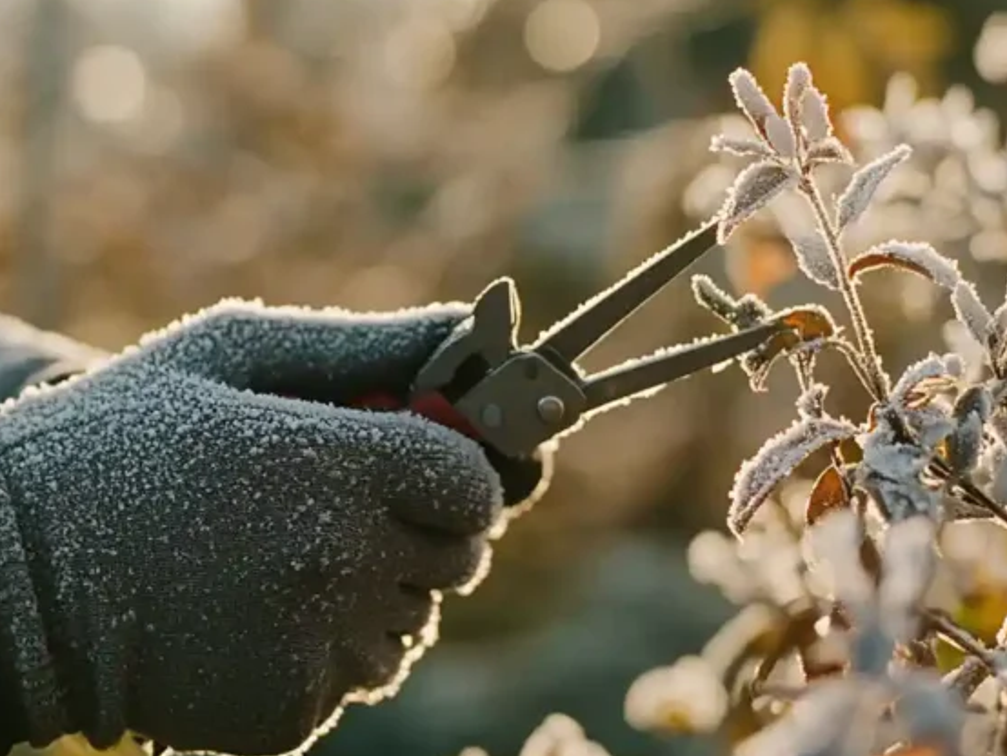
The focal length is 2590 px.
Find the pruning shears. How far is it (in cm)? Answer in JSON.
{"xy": [549, 369], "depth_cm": 78.0}
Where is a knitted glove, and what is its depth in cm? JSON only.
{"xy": [220, 526], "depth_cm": 76.3}
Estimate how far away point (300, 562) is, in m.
0.765
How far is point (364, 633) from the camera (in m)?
0.790
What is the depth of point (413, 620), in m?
0.804
